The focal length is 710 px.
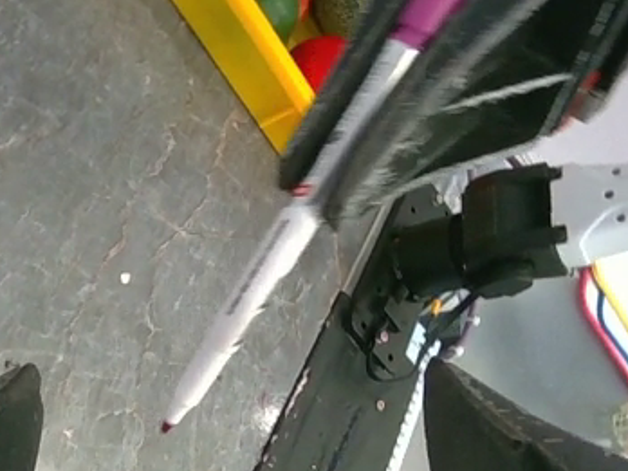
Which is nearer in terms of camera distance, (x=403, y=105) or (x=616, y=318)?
(x=403, y=105)

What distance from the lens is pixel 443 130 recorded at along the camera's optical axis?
0.198m

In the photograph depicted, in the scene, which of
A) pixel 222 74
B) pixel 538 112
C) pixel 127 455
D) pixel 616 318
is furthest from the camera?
pixel 616 318

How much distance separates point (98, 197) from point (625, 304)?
2.589ft

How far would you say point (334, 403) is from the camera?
1.737 ft

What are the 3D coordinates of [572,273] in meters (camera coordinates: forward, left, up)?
(0.917, -0.321, -0.049)

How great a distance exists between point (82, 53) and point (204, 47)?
10.6 cm

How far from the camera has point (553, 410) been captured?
31.13 inches

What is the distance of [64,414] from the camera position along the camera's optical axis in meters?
0.365

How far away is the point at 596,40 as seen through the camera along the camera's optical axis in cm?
20.2

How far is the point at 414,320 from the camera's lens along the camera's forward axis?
61.3 cm

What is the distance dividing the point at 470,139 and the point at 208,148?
1.009 ft

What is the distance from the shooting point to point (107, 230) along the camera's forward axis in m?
0.416

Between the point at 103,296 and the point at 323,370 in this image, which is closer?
the point at 103,296

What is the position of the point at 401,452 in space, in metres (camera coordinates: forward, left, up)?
(0.573, -0.070, -0.176)

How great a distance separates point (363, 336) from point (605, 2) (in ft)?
1.290

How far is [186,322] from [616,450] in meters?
0.668

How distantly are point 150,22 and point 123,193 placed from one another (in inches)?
5.08

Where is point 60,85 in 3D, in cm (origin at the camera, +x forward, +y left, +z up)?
(41.5, 15.1, 8.9)

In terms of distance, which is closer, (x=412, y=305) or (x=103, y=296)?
(x=103, y=296)

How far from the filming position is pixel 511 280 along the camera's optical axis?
0.533 metres

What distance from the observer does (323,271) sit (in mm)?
559

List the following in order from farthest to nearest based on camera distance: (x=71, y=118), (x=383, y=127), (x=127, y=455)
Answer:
1. (x=71, y=118)
2. (x=127, y=455)
3. (x=383, y=127)
